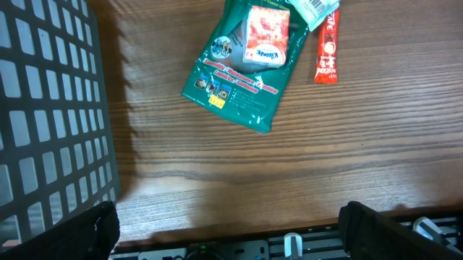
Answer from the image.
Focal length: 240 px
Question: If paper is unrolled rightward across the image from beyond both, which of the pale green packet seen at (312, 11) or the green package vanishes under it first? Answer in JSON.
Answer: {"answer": "the green package"}

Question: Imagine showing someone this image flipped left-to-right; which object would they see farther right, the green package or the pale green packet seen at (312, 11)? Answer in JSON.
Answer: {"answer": "the green package"}

